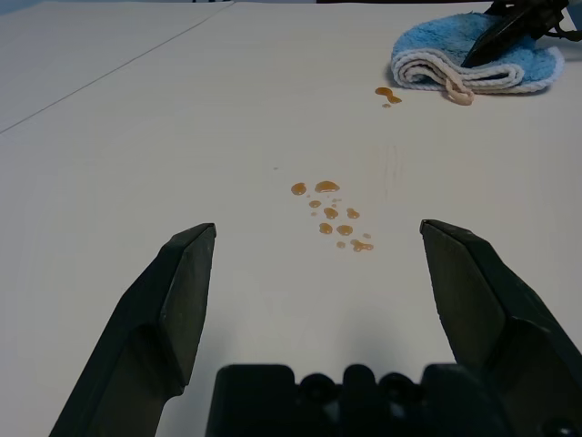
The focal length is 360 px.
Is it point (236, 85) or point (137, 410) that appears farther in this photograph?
point (236, 85)

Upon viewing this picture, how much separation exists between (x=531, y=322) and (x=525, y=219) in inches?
8.27

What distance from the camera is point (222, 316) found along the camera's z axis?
20.5 cm

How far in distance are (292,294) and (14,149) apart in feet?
1.092

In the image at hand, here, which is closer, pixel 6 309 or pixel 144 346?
pixel 144 346

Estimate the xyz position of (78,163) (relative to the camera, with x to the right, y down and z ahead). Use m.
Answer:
(-0.198, -0.052, 0.333)

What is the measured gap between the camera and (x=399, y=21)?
593 millimetres

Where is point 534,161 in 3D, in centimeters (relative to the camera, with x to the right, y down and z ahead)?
(20.1, -4.8, 29.5)

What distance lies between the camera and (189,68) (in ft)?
1.634

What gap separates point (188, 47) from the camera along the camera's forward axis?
1.842ft

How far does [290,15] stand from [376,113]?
40.1cm

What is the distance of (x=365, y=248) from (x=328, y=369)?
8.6 centimetres

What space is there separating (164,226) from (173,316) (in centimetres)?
19.2

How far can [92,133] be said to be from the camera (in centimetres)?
37.5

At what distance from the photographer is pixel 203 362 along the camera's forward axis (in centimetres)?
18.4

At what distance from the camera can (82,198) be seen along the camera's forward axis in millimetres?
292

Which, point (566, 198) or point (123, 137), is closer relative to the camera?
point (566, 198)

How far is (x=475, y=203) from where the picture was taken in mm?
263

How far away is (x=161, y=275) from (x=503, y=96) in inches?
16.33

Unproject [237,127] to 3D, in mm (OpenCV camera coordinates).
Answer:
(-55, -93, 367)

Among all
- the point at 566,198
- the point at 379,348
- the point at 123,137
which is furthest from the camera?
the point at 123,137

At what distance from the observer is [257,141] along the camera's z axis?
0.345m

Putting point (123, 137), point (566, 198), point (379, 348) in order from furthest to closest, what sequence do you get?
point (123, 137)
point (566, 198)
point (379, 348)
